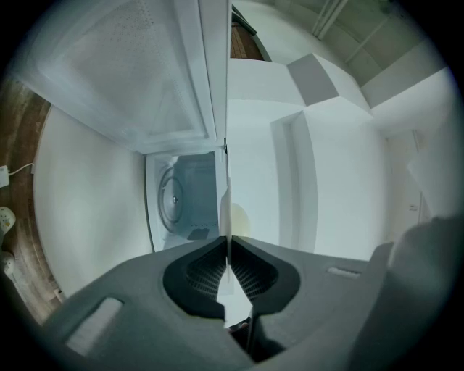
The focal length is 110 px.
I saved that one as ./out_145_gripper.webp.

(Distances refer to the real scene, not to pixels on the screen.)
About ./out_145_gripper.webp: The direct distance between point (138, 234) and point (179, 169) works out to 29.9 cm.
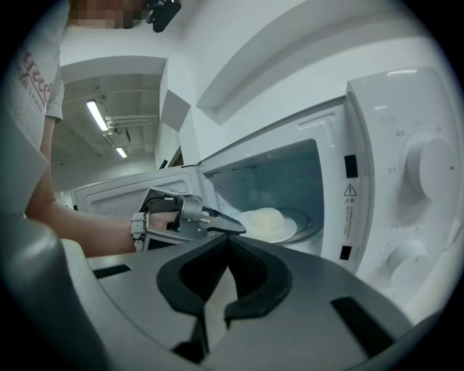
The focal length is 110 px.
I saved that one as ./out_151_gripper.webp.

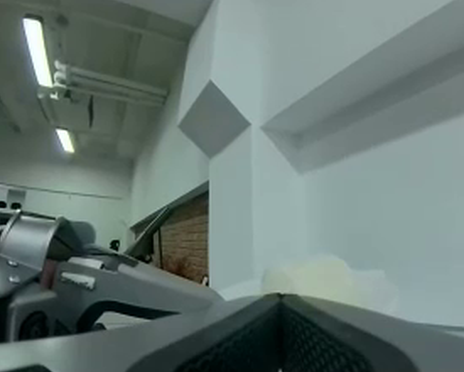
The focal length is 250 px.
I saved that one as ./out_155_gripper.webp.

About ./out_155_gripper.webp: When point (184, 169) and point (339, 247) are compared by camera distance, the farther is point (184, 169).
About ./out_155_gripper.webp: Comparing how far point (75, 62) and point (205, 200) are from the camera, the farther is point (75, 62).
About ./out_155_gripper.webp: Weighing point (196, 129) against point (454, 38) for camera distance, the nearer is point (454, 38).
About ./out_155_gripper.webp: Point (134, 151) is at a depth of 531.8 cm.
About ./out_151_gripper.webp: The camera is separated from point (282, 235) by 20.8 cm.
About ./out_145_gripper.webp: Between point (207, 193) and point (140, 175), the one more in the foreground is point (140, 175).
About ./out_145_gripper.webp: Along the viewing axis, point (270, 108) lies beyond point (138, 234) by 27.8 cm.
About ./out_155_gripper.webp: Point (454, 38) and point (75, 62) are 389.4 cm apart.
